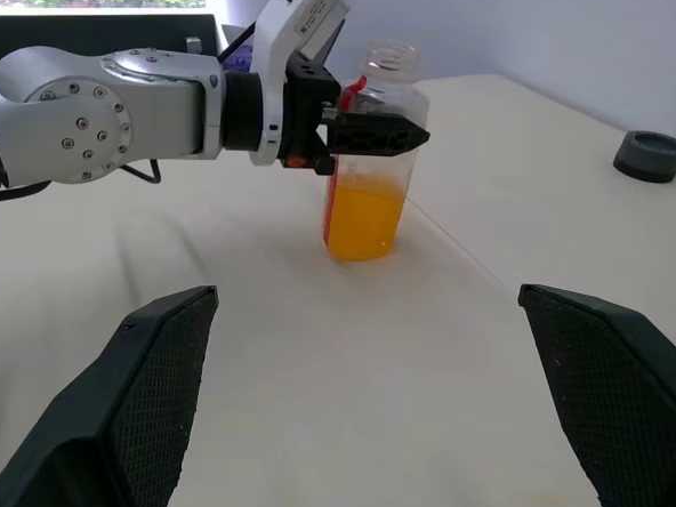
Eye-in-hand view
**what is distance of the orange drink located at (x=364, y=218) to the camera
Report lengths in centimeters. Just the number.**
34.5

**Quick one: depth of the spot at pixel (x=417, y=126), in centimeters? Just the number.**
30.3

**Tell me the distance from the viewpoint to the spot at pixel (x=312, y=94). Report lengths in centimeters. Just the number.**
27.4

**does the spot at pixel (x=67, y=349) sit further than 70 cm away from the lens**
No

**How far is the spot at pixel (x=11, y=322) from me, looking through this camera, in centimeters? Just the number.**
28.8

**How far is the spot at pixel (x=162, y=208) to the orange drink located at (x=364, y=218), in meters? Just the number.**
0.186

